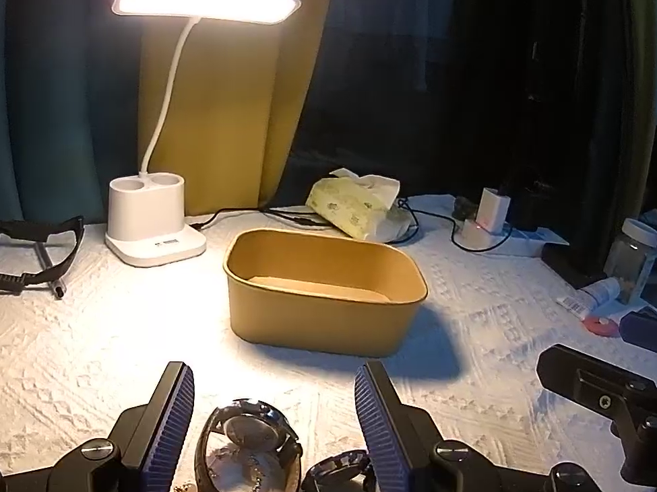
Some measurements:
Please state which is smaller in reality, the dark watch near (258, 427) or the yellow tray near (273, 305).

The dark watch.

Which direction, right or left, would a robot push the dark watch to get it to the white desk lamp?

Left.

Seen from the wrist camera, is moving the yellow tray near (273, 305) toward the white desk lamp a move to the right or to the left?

Left.

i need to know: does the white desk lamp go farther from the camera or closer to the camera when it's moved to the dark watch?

Closer.

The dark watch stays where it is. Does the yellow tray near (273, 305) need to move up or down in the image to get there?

Down.

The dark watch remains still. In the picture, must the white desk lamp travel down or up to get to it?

Down.

